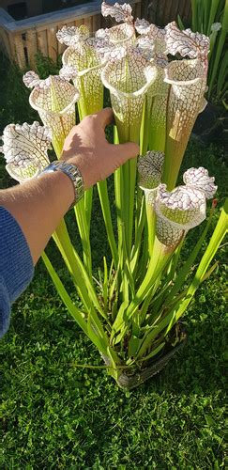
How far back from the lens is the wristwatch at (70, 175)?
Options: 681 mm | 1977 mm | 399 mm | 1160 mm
1160 mm
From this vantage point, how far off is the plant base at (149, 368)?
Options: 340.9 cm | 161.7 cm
161.7 cm
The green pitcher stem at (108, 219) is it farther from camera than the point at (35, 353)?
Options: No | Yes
No
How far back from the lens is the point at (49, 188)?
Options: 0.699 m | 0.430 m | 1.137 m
1.137 m
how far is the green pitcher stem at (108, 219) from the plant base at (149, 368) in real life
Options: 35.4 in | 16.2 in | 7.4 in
16.2 in
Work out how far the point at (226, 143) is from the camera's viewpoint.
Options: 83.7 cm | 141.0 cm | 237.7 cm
237.7 cm
